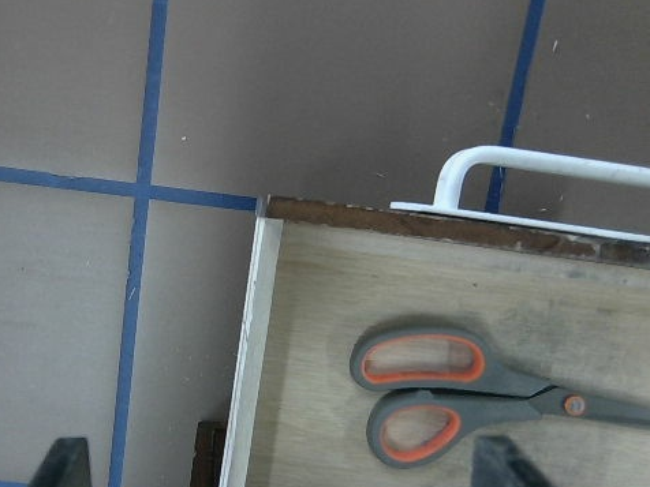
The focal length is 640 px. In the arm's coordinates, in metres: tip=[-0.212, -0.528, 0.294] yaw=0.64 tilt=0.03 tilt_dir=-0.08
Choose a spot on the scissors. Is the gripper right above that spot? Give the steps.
Scissors: pixel (447, 385)
Where the gripper would land: (260, 309)
Gap right in the image ≈ 0.099 m
Gap up in the image ≈ -0.053 m
Image right, in the arm's axes = (cos(yaw), sin(yaw)) = (cos(0.64), sin(0.64)) = (0.802, 0.597)
Image up, in the arm's axes = (-sin(yaw), cos(yaw)) = (-0.597, 0.802)
Move = gap right × image right + gap up × image up = 0.099 × (0.802, 0.597) + (-0.053) × (-0.597, 0.802) = (0.111, 0.017) m
Goal = tip + move = (-0.212, -0.528) + (0.111, 0.017) = (-0.101, -0.511) m
Distance to move = √(0.111² + 0.017²) = 0.112 m
Lined up (within 0.02 m)? 0.112 ≥ 0.02, so no
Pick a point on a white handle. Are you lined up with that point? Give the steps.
White handle: pixel (499, 156)
Where the gripper would land: (260, 309)
Gap right in the image ≈ 0.109 m
Gap up in the image ≈ 0.065 m
Image right, in the arm's axes = (cos(yaw), sin(yaw)) = (cos(0.64), sin(0.64)) = (0.802, 0.597)
Image up, in the arm's axes = (-sin(yaw), cos(yaw)) = (-0.597, 0.802)
Move = gap right × image right + gap up × image up = 0.109 × (0.802, 0.597) + 0.065 × (-0.597, 0.802) = (0.049, 0.117) m
Goal = tip + move = (-0.212, -0.528) + (0.049, 0.117) = (-0.163, -0.411) m
Distance to move = √(0.049² + 0.117²) = 0.127 m
Lined up (within 0.02 m)? 0.127 ≥ 0.02, so no
